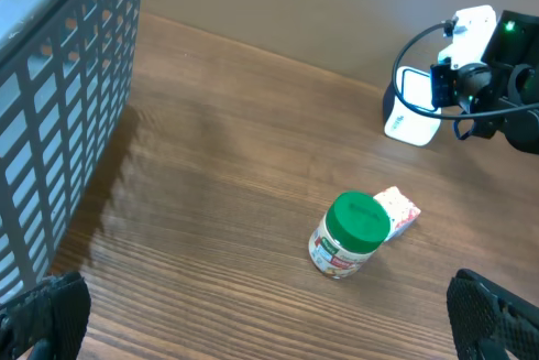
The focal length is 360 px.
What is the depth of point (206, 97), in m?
0.585
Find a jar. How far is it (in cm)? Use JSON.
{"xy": [351, 233], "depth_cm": 36.0}
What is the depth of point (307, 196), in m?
0.495
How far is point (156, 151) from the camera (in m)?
0.479
